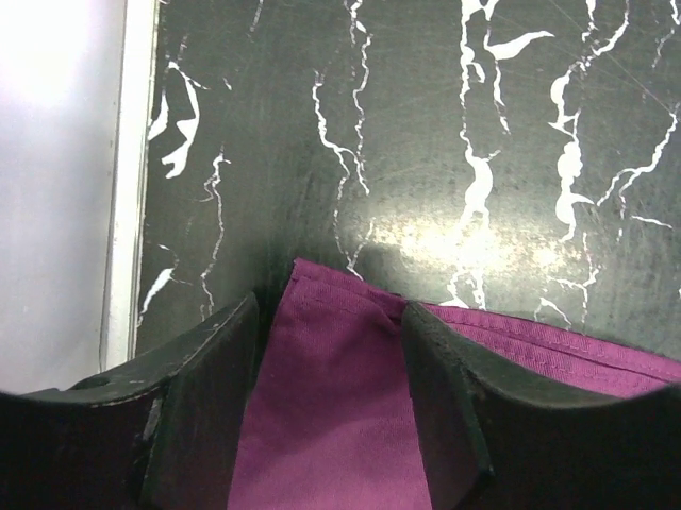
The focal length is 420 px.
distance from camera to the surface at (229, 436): 11.8 cm
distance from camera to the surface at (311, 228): 14.9 cm
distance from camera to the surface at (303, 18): 14.2 cm
